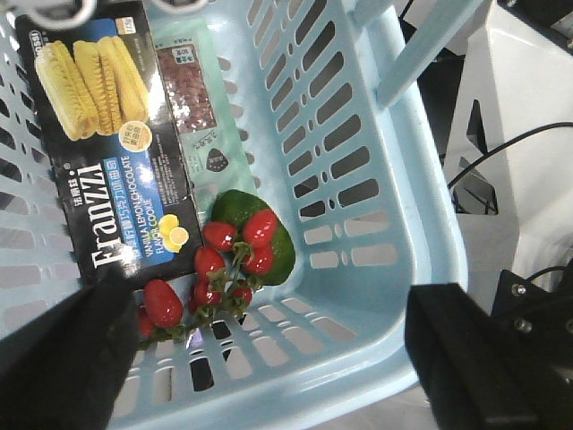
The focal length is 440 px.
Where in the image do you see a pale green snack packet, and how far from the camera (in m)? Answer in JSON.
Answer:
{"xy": [192, 98], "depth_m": 0.368}

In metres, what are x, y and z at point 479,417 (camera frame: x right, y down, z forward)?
(0.032, 0.035, 0.070)

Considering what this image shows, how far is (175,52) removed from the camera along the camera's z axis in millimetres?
369

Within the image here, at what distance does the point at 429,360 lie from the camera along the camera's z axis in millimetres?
97

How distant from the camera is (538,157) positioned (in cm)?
48.1

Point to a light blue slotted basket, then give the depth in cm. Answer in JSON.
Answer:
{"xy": [421, 197], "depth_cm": 22.2}

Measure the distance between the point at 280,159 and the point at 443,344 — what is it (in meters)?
0.308

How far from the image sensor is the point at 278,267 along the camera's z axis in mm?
355

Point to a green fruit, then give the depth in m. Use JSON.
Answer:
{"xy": [285, 255], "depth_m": 0.355}

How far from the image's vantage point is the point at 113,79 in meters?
0.322

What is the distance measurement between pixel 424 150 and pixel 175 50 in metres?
0.238

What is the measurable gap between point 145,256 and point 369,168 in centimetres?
17.7

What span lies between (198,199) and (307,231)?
0.093 meters

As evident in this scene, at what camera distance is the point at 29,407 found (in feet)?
0.235

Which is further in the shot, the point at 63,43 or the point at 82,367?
the point at 63,43

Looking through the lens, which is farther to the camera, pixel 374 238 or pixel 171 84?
pixel 171 84

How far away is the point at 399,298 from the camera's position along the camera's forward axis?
22.7 centimetres

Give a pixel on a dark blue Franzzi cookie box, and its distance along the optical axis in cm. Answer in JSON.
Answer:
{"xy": [107, 134], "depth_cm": 32.1}

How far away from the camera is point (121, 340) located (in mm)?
103

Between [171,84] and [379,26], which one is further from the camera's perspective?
[171,84]

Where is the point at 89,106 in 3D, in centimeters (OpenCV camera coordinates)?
(-13.2, -6.3, 31.6)
